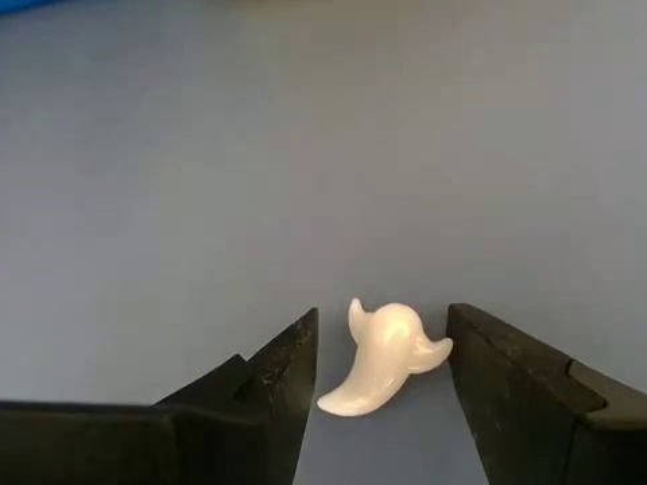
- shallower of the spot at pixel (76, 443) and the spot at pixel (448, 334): the spot at pixel (76, 443)
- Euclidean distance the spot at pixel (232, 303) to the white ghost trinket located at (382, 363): 0.043 m
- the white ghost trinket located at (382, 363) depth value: 0.092 m
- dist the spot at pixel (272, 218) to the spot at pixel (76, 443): 0.083 m
